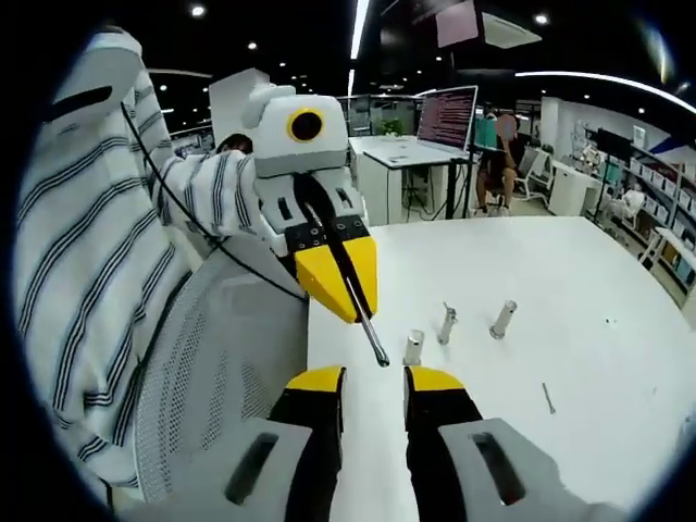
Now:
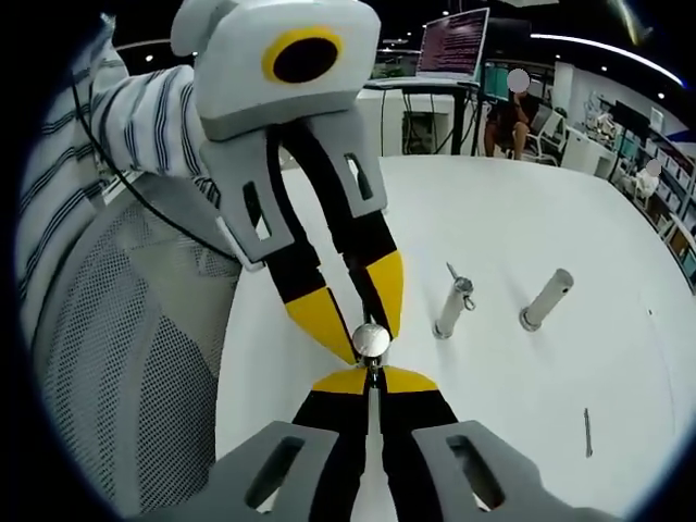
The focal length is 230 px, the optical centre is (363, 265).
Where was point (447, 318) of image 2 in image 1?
[445, 331]
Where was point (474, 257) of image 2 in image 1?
[461, 298]
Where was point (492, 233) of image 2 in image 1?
[473, 281]
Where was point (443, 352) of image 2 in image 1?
[444, 353]
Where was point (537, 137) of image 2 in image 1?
[525, 179]
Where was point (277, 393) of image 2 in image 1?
[350, 380]
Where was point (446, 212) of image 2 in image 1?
[442, 269]
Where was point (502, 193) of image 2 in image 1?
[483, 249]
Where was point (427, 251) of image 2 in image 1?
[431, 296]
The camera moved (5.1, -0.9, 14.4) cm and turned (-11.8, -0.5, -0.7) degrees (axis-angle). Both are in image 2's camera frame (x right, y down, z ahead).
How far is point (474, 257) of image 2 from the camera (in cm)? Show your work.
Same point in image 1: (461, 298)
Lens distortion: too large to triangulate
Depth ≈ 23.4 cm
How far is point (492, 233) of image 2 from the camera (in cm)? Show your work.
Same point in image 1: (473, 281)
Lens distortion: too large to triangulate
Depth ≈ 26.0 cm
